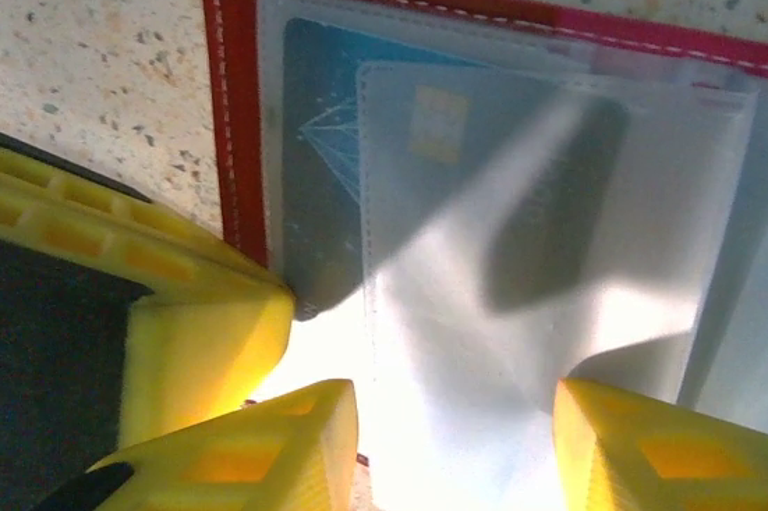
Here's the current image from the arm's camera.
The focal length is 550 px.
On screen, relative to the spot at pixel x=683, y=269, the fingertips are lower.
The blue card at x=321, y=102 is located 6 cm from the end effector's fingertips.
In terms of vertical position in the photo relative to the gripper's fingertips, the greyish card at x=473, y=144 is further up.
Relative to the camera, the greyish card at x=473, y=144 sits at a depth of 8 cm.
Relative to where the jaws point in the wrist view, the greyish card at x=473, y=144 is 4 cm up.
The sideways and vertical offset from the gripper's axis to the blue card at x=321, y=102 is 2 cm left and 5 cm up.
